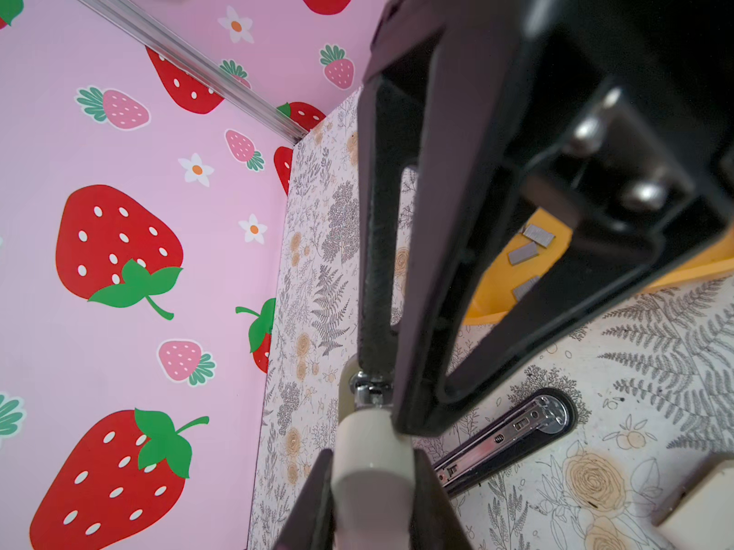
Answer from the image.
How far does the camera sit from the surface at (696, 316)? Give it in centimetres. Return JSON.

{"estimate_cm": 21.2}

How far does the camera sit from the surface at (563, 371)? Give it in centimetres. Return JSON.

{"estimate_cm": 26.0}

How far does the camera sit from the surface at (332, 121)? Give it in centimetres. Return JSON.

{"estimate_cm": 67.2}

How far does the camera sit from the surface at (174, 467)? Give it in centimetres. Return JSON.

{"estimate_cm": 50.0}

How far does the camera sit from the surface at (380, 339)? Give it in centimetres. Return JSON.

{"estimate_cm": 9.7}

